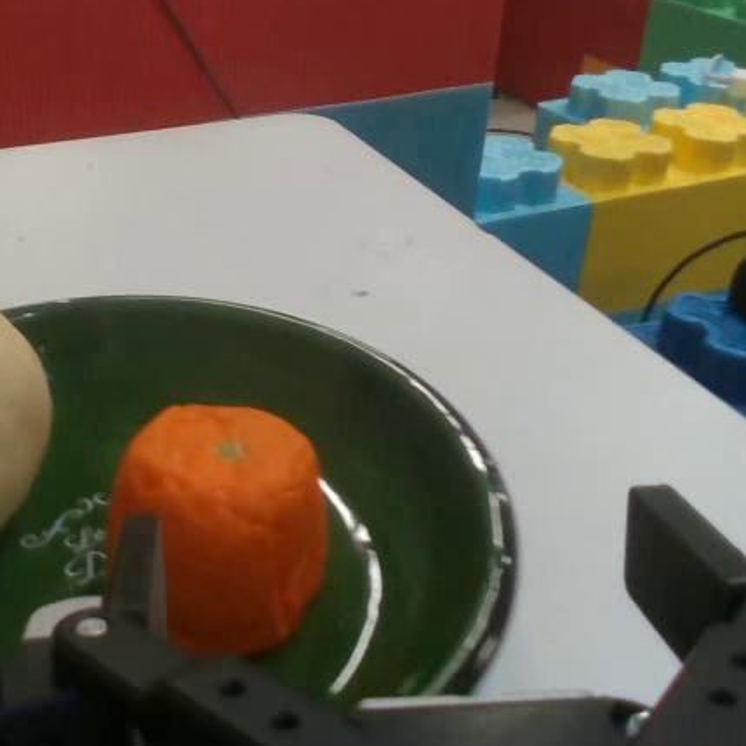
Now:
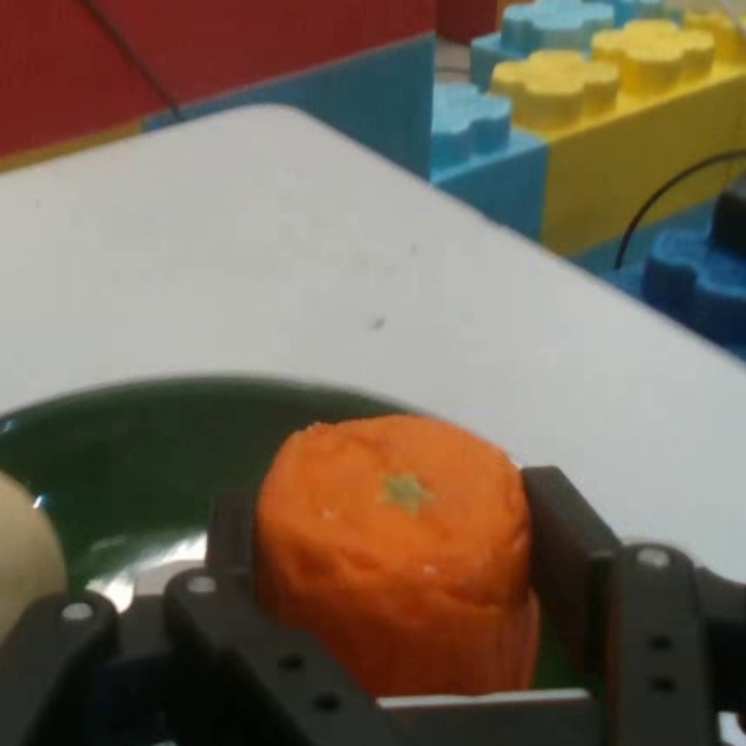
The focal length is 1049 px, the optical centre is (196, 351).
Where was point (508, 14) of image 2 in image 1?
[577, 82]
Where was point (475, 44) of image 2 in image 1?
[542, 106]
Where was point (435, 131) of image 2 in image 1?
[484, 176]
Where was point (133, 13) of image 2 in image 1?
[210, 25]
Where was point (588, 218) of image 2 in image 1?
[626, 281]
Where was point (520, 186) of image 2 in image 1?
[561, 241]
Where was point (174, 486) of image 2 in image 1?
[157, 384]
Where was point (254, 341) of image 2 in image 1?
[253, 295]
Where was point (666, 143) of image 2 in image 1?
[712, 220]
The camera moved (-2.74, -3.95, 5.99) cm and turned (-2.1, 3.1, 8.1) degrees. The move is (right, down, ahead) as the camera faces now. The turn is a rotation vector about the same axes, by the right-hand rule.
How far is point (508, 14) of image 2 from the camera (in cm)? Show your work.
Match in image 1: (577, 82)
Lens distortion: small
With the camera's turn undone = (577, 82) rotated by (2.1, -3.1, -8.1) degrees = (474, -1)
Disparity in x = 474 - 508 = -34 px
Pixels from centre = 474 - 196 = 278 px
Depth = (focal length * move right - pixels from centre * move ahead) / disparity = (1049 * (-2.74) - 278 * 5.99) / (-34) = (-2874.26 - 1665.22) / (-34) = -4539.48 / (-34) = 133.5 cm
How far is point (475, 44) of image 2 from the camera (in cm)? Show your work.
Match in image 1: (542, 106)
Lens distortion: small
With the camera's turn undone = (542, 106) rotated by (2.1, -3.1, -8.1) degrees = (443, 27)
Disparity in x = 443 - 475 = -32 px
Pixels from centre = 443 - 196 = 247 px
Depth = (focal length * move right - pixels from centre * move ahead) / disparity = (1049 * (-2.74) - 247 * 5.99) / (-32) = (-2874.26 - 1479.53) / (-32) = -4353.79 / (-32) = 136.1 cm
